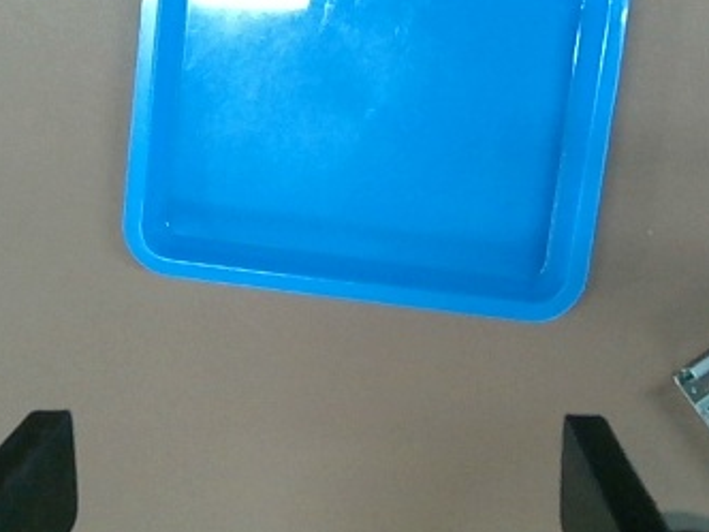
how do i move the hand so it points straight at the blue tray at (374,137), left/right and up/down
Answer:
1.3 cm to the right / 2.9 cm up
What's the approach-axis offset to the blue tray from the fingertips?
Answer:
roughly 44.9 cm
